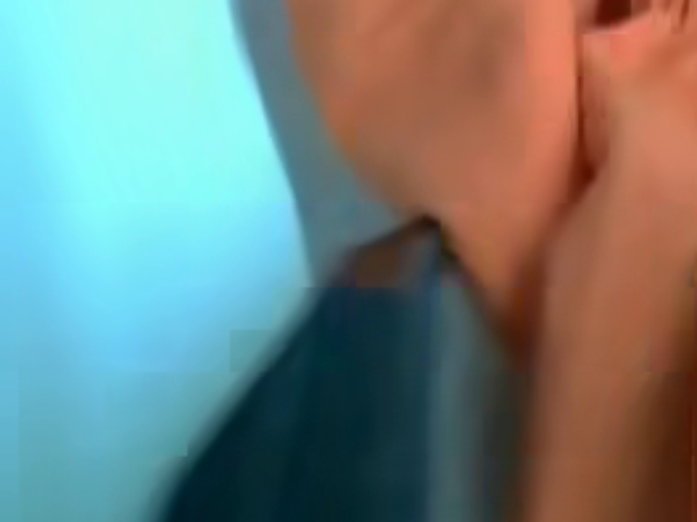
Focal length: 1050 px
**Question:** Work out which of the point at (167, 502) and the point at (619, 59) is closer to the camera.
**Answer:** The point at (167, 502).

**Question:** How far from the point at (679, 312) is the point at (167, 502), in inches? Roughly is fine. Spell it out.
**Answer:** Two inches.

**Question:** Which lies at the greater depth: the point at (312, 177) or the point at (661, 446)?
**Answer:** The point at (312, 177).

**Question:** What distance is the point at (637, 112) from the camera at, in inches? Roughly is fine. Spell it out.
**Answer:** Four inches.

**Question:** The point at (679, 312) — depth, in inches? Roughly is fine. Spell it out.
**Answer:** Four inches.

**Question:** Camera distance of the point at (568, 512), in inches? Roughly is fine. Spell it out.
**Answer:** Three inches.

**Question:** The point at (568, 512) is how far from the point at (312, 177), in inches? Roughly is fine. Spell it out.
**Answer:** Two inches.

